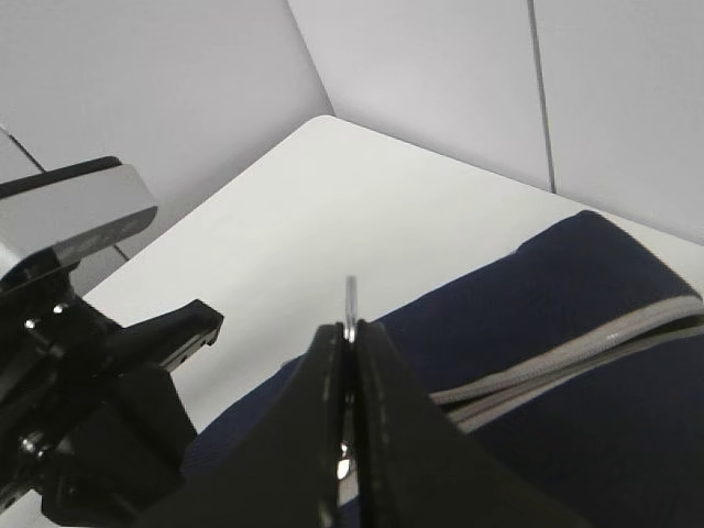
Checking: how far is pixel (x=111, y=438) from my camera right now?
Answer:
Pixel (x=111, y=438) has a depth from the camera of 0.201 m.
Checking: how far is pixel (x=141, y=457) from my camera right now?
Answer:
Pixel (x=141, y=457) has a depth from the camera of 0.202 m.
Checking: how far is pixel (x=173, y=65) from my camera right now?
Answer:
Pixel (x=173, y=65) has a depth from the camera of 0.727 m.
